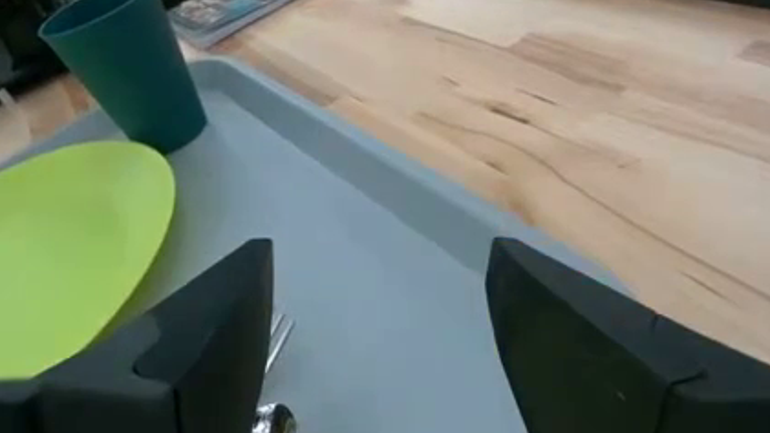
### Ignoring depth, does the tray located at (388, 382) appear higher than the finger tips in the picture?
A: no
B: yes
A

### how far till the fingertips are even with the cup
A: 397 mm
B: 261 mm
B

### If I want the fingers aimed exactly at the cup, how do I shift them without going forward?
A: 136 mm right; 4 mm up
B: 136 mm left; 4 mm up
B

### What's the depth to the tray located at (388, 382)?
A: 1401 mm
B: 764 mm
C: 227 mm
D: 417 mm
C

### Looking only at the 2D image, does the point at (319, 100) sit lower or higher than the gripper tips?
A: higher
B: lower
A

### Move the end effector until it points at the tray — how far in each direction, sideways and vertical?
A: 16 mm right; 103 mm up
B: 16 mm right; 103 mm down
B

